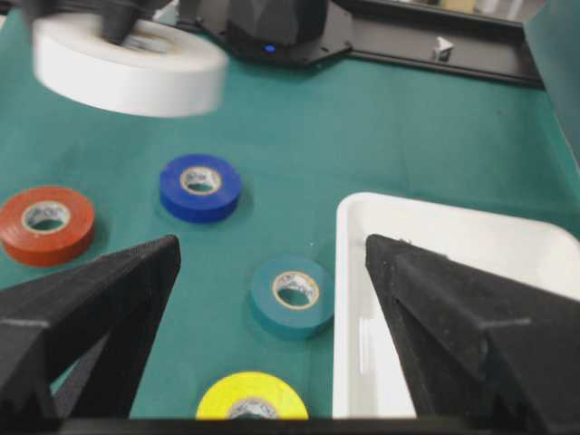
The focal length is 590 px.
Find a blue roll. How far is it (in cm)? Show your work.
Location: (200, 186)
Edge pixels: (159, 188), (241, 188)
Span in the image = 241 - 159 = 82 px
Real span: about 7.0 cm
Depth = focal length * real span / span in the image = 590 * 7.0 / 82 = 50.4 cm
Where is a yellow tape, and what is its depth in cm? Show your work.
Location: (255, 394)
Edge pixels: (204, 395), (297, 395)
Span in the image = 297 - 204 = 93 px
Real span: about 6.1 cm
Depth = focal length * real span / span in the image = 590 * 6.1 / 93 = 38.7 cm
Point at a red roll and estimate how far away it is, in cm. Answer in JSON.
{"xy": [47, 222], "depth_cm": 47.3}
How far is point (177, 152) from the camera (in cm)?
55.9
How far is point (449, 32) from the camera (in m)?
0.83
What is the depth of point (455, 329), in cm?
10.0
